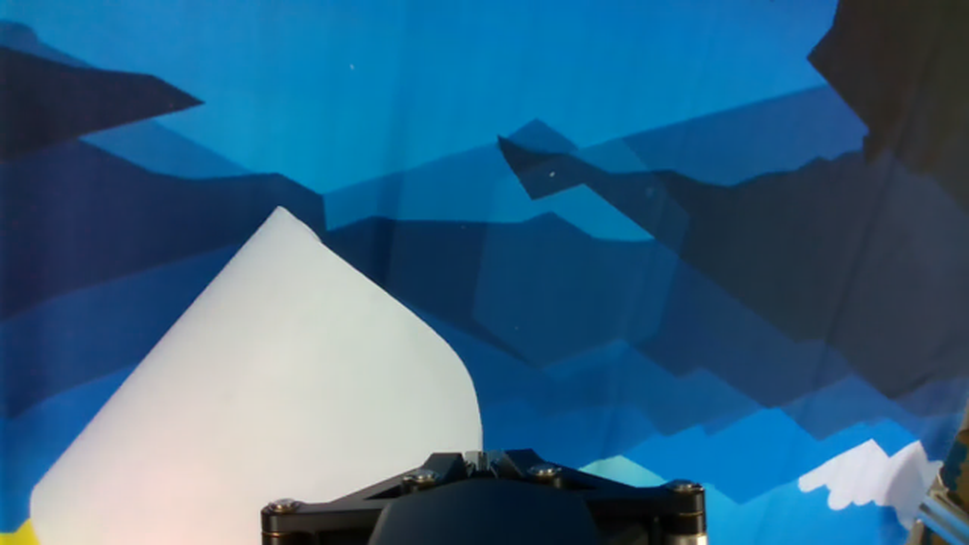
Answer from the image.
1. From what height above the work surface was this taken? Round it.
43 cm
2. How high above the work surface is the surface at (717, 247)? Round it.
0 cm
